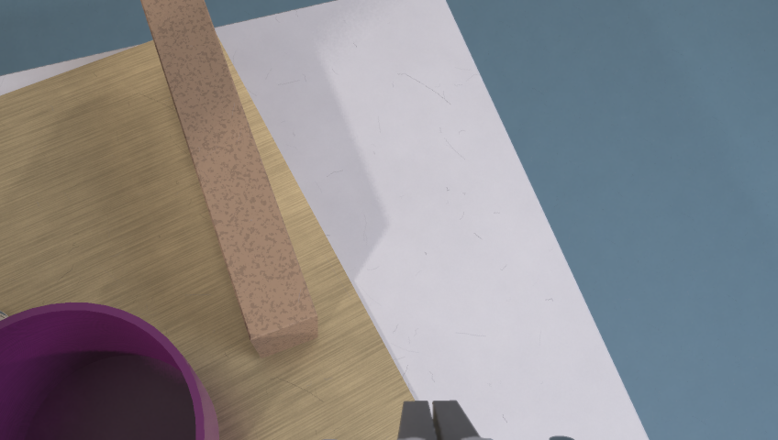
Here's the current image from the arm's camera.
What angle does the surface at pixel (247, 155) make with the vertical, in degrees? 90
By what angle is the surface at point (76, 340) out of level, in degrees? 85
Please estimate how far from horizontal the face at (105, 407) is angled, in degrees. 0
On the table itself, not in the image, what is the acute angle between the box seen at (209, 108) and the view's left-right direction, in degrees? 68
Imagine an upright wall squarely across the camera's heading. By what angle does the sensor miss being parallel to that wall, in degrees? 69
